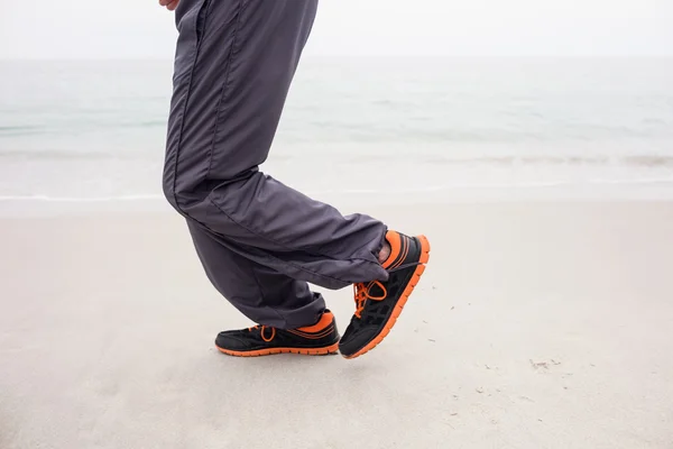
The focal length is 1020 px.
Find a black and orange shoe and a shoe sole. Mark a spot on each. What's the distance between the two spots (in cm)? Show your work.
Black and orange shoe: at (385, 294), depth ≈ 202.3 cm
Shoe sole: at (398, 302), depth ≈ 202.6 cm
Gap in the image plane ≈ 3.1 cm
Depth gap = 202.6 − 202.3 = 0.3 cm
Straight-line distance = √(gap in the image plane² + depth gap²) = √(3.1² + 0.3²) = 3.1 cm
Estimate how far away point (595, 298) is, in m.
2.470
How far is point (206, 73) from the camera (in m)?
1.838
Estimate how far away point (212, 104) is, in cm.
184.8
